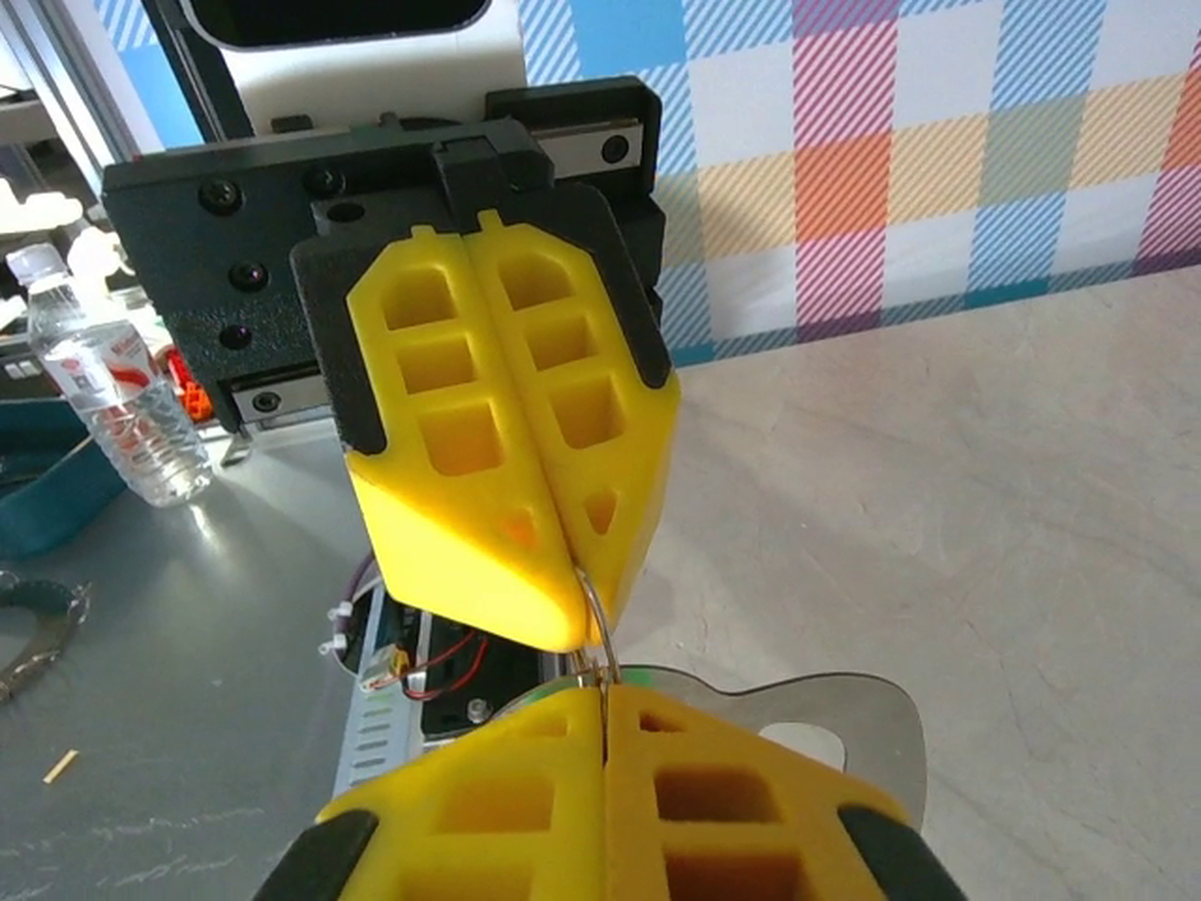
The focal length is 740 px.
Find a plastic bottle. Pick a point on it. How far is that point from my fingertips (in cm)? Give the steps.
Where the fingertips would meet: at (603, 731), depth ≈ 9.3 cm
Plastic bottle: at (85, 342), depth ≈ 56.9 cm
Ahead = object depth − fingertip depth = 56.9 − 9.3 = 47.6 cm
Right of the fingertips ≈ -39.6 cm
Down from the fingertips ≈ -12.1 cm
Distance = √(ahead² + right² + down²) = √(47.6² + (-39.6)² + (-12.1)²) = 63.1 cm
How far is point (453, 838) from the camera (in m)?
0.060
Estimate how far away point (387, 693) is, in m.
0.445
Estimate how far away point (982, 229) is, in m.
0.709
